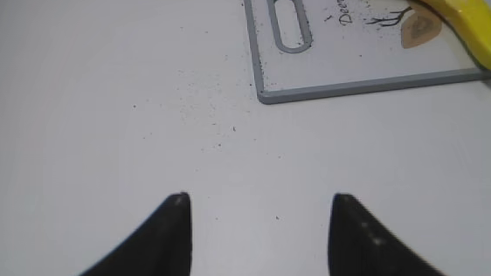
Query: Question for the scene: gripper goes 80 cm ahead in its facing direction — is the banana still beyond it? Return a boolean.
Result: false
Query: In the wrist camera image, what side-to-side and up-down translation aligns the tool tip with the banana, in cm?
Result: 21.0 cm right and 1.5 cm up in the gripper frame.
